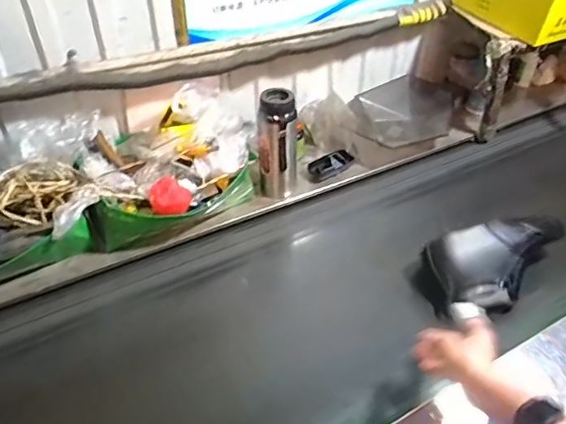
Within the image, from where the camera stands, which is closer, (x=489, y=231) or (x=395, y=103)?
(x=489, y=231)

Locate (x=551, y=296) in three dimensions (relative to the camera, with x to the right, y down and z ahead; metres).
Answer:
(0.585, 0.182, 1.086)

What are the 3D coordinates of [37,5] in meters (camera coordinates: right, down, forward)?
(-0.401, -0.339, 0.804)

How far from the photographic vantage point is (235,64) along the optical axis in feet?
3.41

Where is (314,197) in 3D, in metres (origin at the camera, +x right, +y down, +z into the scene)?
(0.069, -0.033, 1.087)

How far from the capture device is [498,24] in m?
1.05

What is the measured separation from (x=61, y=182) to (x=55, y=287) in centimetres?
18.5

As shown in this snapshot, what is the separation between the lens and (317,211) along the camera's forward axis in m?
1.09

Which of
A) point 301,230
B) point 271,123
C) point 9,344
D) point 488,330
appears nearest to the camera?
point 488,330

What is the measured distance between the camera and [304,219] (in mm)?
1077

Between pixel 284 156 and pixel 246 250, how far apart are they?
206 mm

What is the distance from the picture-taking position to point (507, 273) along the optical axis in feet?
2.90

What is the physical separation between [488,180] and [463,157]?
0.08m

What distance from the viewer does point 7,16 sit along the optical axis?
2.597ft

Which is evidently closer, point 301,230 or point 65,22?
point 65,22

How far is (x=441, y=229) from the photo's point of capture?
1160 millimetres

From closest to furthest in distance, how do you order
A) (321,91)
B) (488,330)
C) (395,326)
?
(488,330)
(395,326)
(321,91)

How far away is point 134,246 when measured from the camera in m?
0.98

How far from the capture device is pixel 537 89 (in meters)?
1.28

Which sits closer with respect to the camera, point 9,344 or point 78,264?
point 9,344

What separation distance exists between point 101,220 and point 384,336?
55.0 cm

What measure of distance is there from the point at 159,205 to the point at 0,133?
338 mm

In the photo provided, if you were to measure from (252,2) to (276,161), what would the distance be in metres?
0.32
